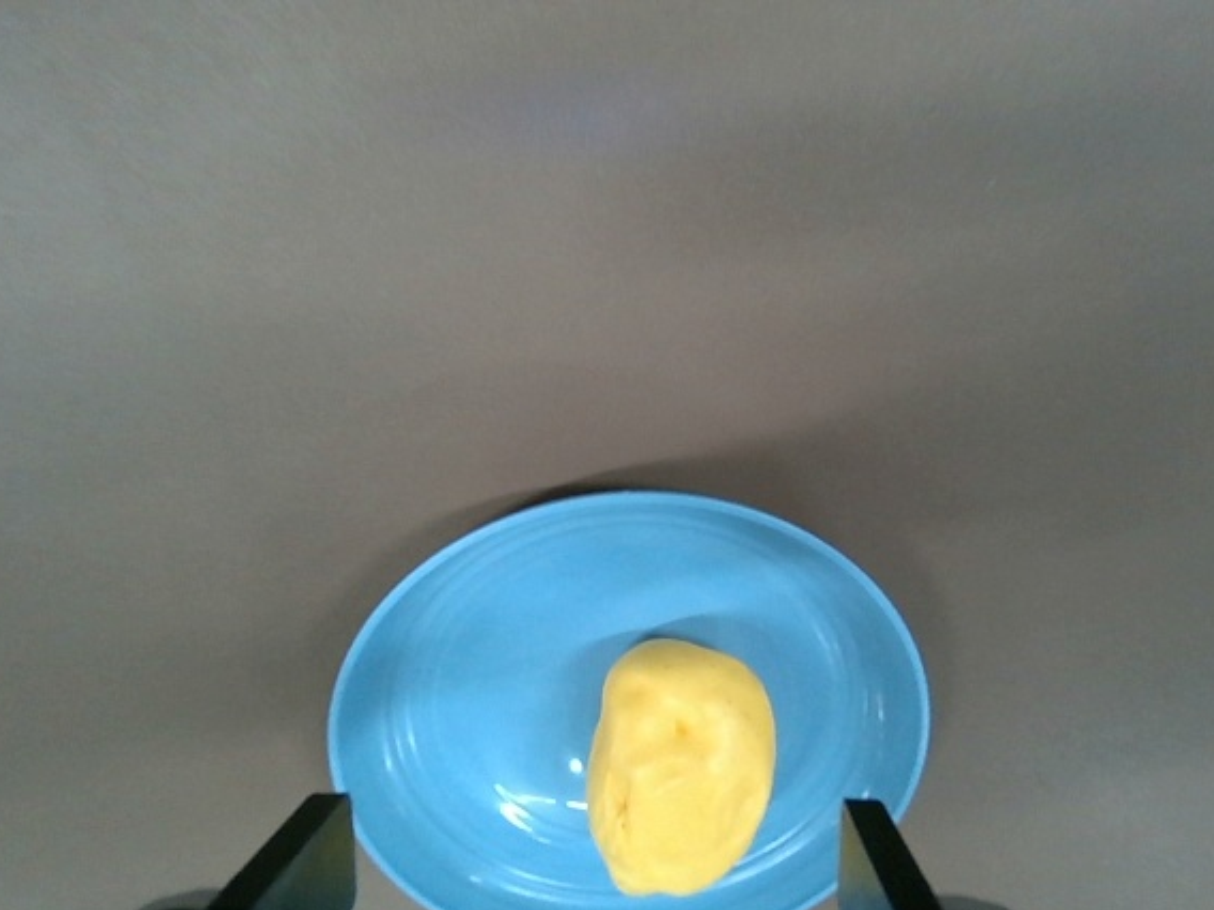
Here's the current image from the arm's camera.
Question: Which way across the photo must the lumpy yellow potato be dragged so that it reaches the light-blue plate at column 467, row 703? Answer right or left.
Answer: left

Question: At a 1 inch opening, is the lumpy yellow potato too wide for the gripper fingers? Return a boolean.
Answer: true

